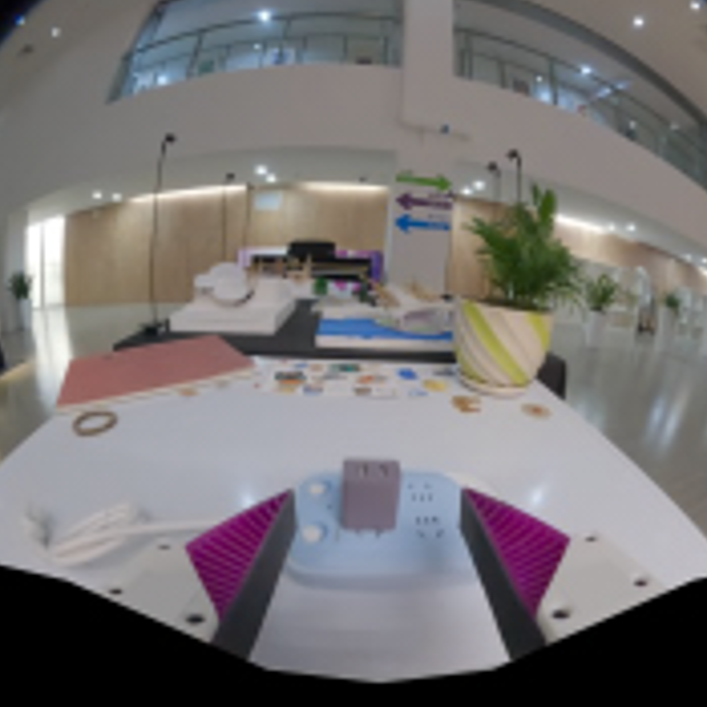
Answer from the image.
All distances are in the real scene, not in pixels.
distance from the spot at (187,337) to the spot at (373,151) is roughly 3.32 meters
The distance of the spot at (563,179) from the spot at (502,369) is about 4.11 meters.
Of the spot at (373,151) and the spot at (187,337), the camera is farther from the spot at (373,151).
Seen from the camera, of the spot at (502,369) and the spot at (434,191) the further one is the spot at (434,191).
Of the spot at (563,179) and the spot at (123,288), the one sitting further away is the spot at (123,288).
